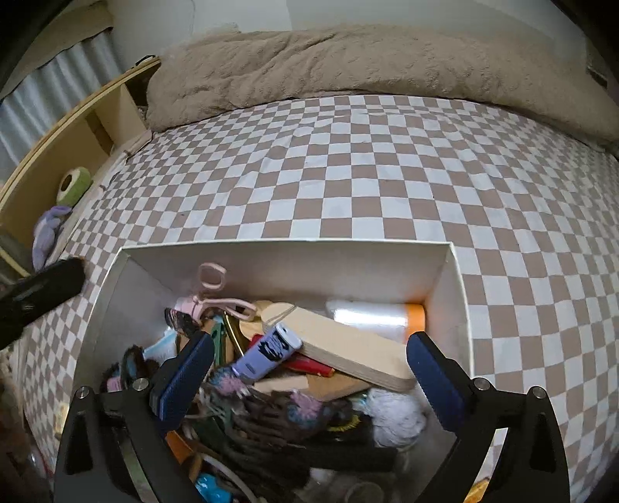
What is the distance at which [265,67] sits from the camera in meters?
0.52

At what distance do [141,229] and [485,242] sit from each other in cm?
56.9

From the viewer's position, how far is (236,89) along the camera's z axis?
1.799 ft

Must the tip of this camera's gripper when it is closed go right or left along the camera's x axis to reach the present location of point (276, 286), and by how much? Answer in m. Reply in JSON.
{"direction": "left", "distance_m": 0.031}

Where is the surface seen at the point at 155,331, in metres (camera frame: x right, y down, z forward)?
(-0.193, 0.080, 0.242)

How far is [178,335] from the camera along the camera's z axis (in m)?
0.21

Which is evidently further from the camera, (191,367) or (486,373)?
(486,373)

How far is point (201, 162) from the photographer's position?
458mm

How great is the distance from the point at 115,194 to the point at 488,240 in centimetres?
81.4

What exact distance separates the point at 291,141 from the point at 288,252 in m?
0.35

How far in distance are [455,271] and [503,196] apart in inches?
11.17

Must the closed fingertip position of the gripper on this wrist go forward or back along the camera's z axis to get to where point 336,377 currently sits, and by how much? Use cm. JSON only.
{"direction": "forward", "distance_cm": 3.0}

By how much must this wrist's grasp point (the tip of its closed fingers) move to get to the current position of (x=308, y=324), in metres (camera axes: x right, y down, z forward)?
(-0.003, 0.008, 0.048)

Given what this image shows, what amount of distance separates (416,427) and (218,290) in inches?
7.88

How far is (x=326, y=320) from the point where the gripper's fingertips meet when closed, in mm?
54

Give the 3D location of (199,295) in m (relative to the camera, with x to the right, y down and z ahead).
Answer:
(-0.119, 0.031, 0.230)

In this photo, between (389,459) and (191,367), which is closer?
(191,367)

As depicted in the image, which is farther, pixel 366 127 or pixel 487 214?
pixel 366 127

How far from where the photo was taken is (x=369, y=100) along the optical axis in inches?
19.15

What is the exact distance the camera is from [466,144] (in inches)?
13.56

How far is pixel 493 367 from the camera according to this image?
16.9 cm

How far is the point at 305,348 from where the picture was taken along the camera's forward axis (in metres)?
0.17

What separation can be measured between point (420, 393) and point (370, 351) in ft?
0.17

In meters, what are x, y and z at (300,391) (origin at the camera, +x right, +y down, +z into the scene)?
(-0.009, 0.091, 0.156)

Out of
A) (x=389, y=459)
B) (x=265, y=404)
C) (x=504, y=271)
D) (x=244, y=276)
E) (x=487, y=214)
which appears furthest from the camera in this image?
(x=487, y=214)

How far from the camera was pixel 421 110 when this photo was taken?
0.43m

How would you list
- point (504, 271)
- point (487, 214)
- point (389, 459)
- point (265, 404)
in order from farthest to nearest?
point (487, 214) > point (504, 271) > point (265, 404) > point (389, 459)
